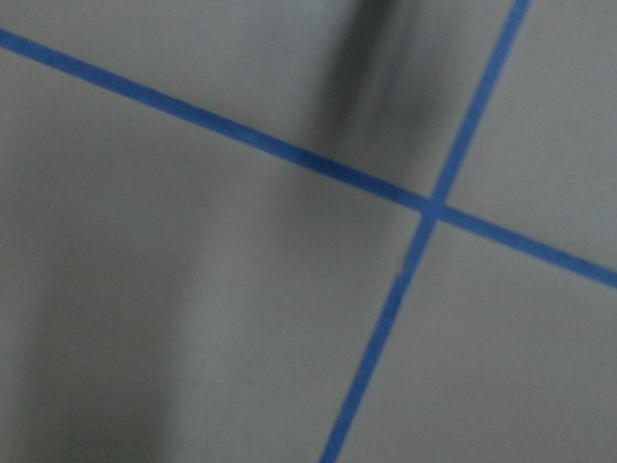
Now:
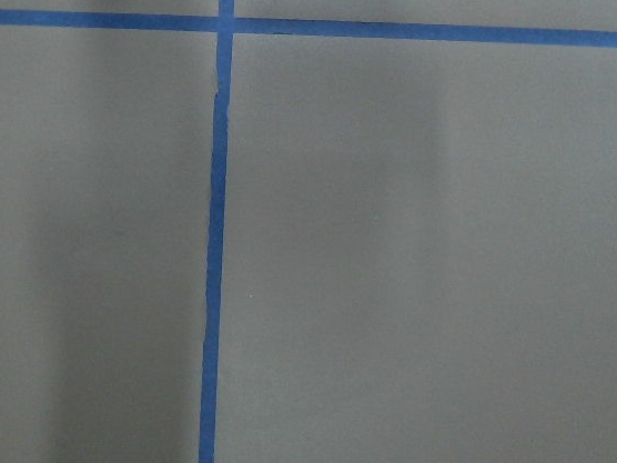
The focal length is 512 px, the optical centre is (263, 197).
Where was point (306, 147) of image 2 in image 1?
[467, 357]
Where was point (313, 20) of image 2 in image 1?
[520, 235]
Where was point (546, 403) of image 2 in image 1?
out of view
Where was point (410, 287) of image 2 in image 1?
out of view
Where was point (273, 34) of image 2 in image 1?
[476, 235]
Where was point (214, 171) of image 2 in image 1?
[368, 352]
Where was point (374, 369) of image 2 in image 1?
out of view
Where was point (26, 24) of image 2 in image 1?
[229, 137]
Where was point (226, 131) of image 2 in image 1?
[395, 316]
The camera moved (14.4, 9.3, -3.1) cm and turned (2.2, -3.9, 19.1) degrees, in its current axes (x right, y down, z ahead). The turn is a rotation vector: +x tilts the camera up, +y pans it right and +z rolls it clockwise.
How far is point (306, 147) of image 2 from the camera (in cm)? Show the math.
In image 1: (467, 357)
Lens distortion: small
With the camera's turn undone = (467, 357) rotated by (-2.2, 3.9, -19.1) degrees = (557, 299)
Parallax in x = 557 - 306 = 251 px
Pixels from centre = 557 - 263 = 294 px
Depth = (focal length * move right - pixels from centre * move ahead) / parallax = (512 * 14.4 - 294 * (-3.1)) / 251 = (7372.8 - (-911.4)) / 251 = 8284.2 / 251 = 33.0 cm
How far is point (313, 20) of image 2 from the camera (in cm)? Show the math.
In image 1: (520, 235)
Lens distortion: small
With the camera's turn undone = (520, 235) rotated by (-2.2, 3.9, -19.1) degrees = (566, 161)
Parallax in x = 566 - 313 = 253 px
Pixels from centre = 566 - 263 = 303 px
Depth = (focal length * move right - pixels from centre * move ahead) / parallax = (512 * 14.4 - 303 * (-3.1)) / 253 = (7372.8 - (-939.3)) / 253 = 8312.1 / 253 = 32.9 cm
